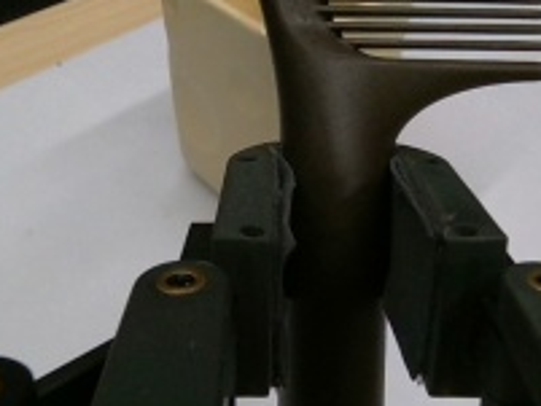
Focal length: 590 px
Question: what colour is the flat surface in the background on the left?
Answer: white or pale grey

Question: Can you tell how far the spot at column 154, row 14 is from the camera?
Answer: 44.9 cm.

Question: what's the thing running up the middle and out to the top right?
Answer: It's a dark brown utensil with a slotted head, probably a slotted turner.

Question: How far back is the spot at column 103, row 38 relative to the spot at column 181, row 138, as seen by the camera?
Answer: 14.2 cm.

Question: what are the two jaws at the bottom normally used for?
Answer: They're used for gripping and holding objects.

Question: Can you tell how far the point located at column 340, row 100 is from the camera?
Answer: 9.8 cm.

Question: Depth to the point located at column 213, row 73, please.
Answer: 23.3 cm.

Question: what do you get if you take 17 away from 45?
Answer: 45 minus 17 is 28.

